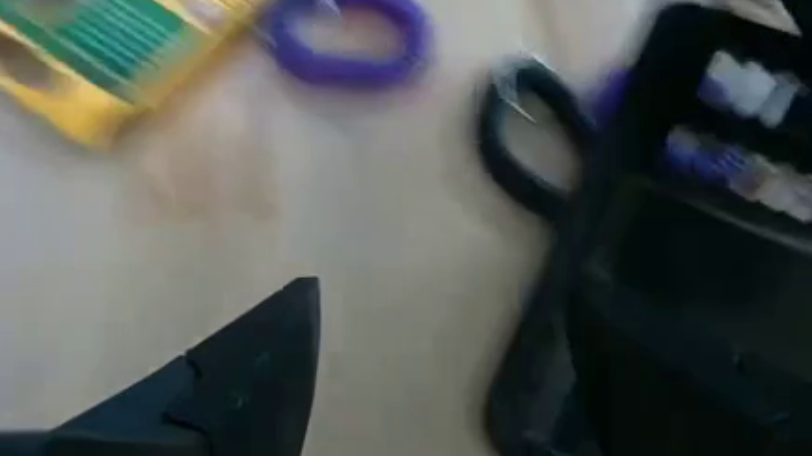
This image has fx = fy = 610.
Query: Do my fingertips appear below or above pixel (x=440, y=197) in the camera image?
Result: Below.
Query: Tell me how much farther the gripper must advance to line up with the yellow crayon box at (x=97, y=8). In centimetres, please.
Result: ~9.9 centimetres.
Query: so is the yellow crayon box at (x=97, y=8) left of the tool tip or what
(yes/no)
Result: Yes.
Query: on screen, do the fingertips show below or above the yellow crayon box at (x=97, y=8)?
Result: Below.
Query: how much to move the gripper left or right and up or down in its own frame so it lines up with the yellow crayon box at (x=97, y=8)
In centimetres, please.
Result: Left: 10.3 centimetres; up: 4.8 centimetres.
